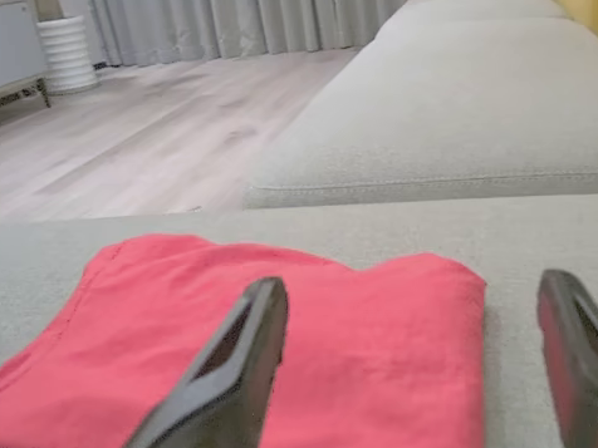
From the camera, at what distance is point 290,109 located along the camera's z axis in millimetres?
2457

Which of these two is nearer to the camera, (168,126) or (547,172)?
(547,172)

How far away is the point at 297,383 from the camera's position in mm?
242

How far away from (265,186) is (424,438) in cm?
50.4

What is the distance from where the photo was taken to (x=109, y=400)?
249 mm

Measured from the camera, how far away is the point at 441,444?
20.7 cm

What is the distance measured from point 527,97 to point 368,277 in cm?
55.8

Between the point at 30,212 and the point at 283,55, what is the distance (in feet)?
7.557

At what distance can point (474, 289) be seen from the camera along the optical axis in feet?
0.933

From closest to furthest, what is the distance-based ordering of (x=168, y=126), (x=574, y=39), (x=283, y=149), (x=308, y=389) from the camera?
1. (x=308, y=389)
2. (x=283, y=149)
3. (x=574, y=39)
4. (x=168, y=126)

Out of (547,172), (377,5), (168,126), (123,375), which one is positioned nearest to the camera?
(123,375)

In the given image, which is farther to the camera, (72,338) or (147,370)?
(72,338)

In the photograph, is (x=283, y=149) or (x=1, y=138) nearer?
(x=283, y=149)

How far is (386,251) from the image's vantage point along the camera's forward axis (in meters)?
0.383

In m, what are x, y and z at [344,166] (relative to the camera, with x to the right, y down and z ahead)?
(0.051, -0.063, 0.678)

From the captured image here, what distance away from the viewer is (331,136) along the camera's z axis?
743 millimetres

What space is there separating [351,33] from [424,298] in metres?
3.669

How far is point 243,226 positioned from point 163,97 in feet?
8.796

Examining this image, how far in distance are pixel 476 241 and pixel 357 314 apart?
0.483ft

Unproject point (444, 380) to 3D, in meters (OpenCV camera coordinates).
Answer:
(0.055, 0.060, 0.229)

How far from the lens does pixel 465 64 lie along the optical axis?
37.91 inches

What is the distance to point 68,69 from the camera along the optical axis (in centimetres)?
339.5

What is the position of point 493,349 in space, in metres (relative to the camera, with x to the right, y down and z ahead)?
(0.089, 0.058, 0.274)
